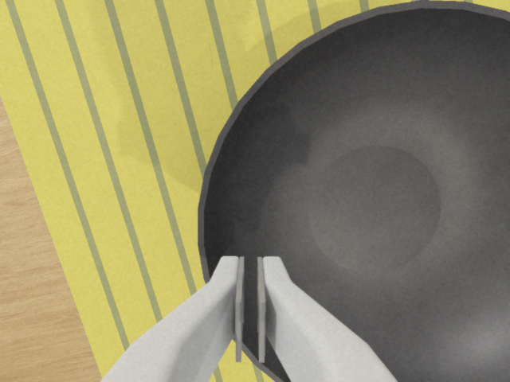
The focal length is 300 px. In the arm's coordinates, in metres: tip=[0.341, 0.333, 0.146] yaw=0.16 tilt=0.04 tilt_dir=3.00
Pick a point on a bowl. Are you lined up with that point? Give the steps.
Bowl: at (378, 187)
Going straight down, the gripper lands at: (253, 243)
Offset right in the picture ≈ 0.074 m
Offset up in the picture ≈ 0.032 m
Picture right, in the arm's axes = (cos(yaw), sin(yaw)) = (cos(0.16), sin(0.16)) = (0.987, 0.159)
Picture up, in the arm's axes = (-sin(yaw), cos(yaw)) = (-0.159, 0.987)
Move = offset right × picture right + offset up × picture up = 0.074 × (0.987, 0.159) + 0.032 × (-0.159, 0.987) = (0.068, 0.043) m
New position = tip + move = (0.341, 0.333) + (0.068, 0.043) = (0.409, 0.376) m
Distance to move = √(0.068² + 0.043²) = 0.080 m
Lined up (within 0.02 m)? 0.080 ≥ 0.02, so no
